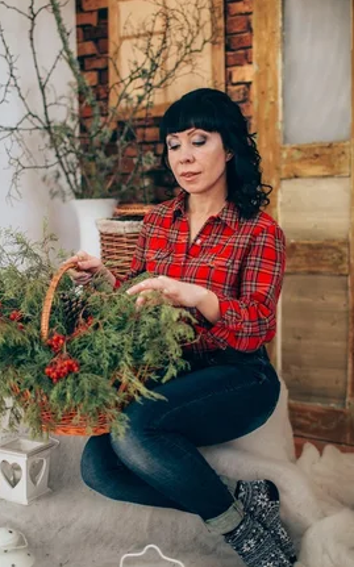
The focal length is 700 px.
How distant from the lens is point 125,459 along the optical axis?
1748 mm

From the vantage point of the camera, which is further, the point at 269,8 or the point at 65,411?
the point at 269,8

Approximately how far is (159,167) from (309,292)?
96 cm

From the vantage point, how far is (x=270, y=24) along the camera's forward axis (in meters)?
2.93

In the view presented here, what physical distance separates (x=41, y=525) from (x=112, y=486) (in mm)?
300

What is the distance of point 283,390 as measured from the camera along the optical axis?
2388 millimetres

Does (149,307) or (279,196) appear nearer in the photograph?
(149,307)

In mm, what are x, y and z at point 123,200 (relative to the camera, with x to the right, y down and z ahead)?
(-260, -400, 3365)

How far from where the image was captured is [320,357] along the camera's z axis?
9.68 ft

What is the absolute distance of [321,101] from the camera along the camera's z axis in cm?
289

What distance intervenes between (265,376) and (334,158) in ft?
4.28

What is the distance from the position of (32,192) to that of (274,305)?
5.75ft

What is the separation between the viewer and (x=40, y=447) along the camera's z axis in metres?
2.08

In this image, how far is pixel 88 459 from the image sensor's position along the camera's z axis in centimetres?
192

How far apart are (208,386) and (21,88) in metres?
1.98

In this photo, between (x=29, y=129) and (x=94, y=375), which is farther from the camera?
(x=29, y=129)

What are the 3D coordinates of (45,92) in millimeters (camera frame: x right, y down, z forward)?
(-635, -920, 3364)

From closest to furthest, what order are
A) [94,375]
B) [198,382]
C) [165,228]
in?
[94,375], [198,382], [165,228]

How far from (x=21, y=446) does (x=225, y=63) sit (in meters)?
1.89

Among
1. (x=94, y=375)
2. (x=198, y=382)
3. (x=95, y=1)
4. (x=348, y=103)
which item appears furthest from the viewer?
(x=95, y=1)

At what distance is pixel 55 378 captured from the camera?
1.46 metres

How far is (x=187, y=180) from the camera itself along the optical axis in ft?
6.61

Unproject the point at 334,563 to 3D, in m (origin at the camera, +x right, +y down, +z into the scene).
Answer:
(0.42, 0.74, 1.85)
